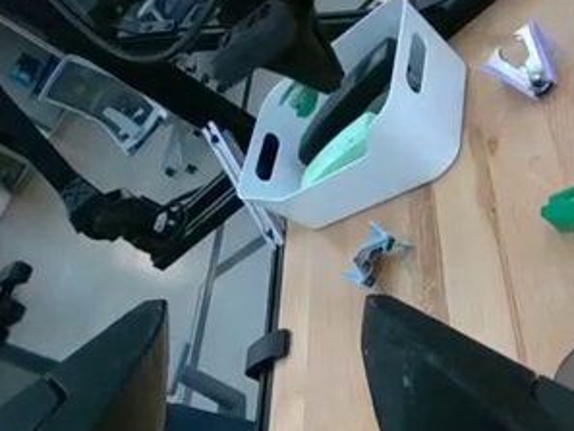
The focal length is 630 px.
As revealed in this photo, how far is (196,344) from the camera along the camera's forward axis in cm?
263.0

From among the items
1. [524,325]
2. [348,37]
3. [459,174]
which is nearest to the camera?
[524,325]

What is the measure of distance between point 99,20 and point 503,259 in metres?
0.297

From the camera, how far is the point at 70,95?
139.93 inches

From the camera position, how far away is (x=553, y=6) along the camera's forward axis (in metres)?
0.494

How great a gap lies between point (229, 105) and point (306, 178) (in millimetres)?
146

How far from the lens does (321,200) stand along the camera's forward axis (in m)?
0.552

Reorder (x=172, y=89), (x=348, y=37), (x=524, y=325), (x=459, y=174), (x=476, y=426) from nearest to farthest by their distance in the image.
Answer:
(x=476, y=426), (x=524, y=325), (x=459, y=174), (x=348, y=37), (x=172, y=89)

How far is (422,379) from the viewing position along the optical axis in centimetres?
8.5

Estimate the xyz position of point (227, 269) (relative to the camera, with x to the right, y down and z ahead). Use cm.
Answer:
(-27.6, 24.1, 277.3)

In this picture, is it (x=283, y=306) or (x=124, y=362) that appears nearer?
(x=124, y=362)

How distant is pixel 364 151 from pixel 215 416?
2.650ft

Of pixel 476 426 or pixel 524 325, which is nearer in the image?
pixel 476 426

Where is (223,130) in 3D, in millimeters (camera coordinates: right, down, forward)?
(-71, -92, 676)

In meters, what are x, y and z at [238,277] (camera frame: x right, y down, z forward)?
(-0.213, 0.261, 2.633)

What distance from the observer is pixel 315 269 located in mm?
579

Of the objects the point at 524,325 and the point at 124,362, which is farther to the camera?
the point at 524,325

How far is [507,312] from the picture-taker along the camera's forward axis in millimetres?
391

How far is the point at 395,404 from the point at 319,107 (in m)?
0.533

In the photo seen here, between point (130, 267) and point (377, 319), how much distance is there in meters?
3.690

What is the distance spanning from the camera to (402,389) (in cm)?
9.1

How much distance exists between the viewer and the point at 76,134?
395.7 cm

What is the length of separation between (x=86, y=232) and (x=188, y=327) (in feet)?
6.729
